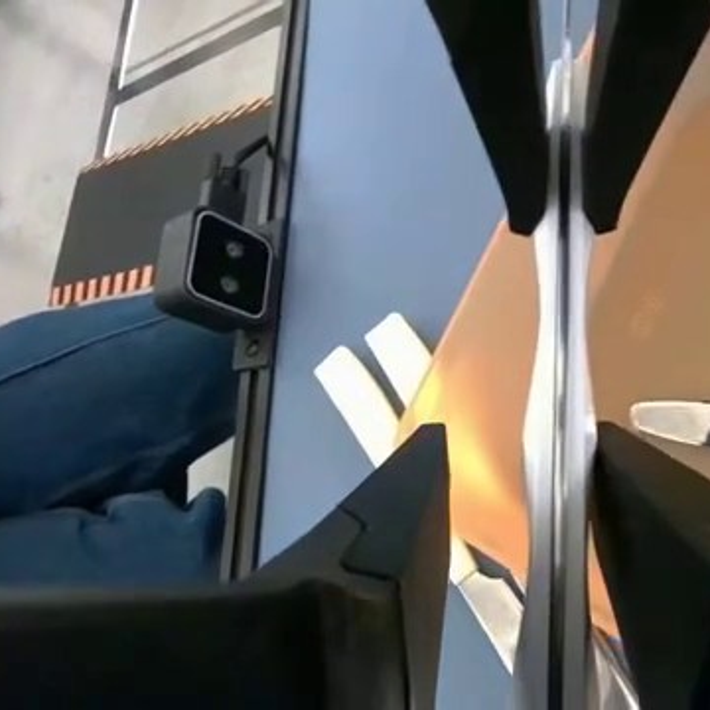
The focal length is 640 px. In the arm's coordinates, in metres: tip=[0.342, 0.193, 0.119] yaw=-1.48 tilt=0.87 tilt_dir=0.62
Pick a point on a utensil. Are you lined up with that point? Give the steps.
Utensil: pixel (559, 355)
Spot straight below the gripper: (672, 521)
Error right in the image ≈ 0.016 m (measured in the arm's xy plane; from this camera angle, the point appears left of the landing spot)
Error up in the image ≈ 0.012 m
Image right, in the arm's axes = (cos(yaw), sin(yaw)) = (cos(-1.48), sin(-1.48)) = (0.091, -0.996)
Image up, in the arm's axes = (-sin(yaw), cos(yaw)) = (0.996, 0.091)
Move = error right × image right + error up × image up = 0.016 × (0.091, -0.996) + 0.012 × (0.996, 0.091) = (0.013, -0.015) m
Target = tip + move = (0.342, 0.193) + (0.013, -0.015) = (0.355, 0.178) m
Distance to move = √(0.013² + (-0.015)²) = 0.01985 m
Lined up (within 0.02 m)? 0.01985 < 0.02, so yes
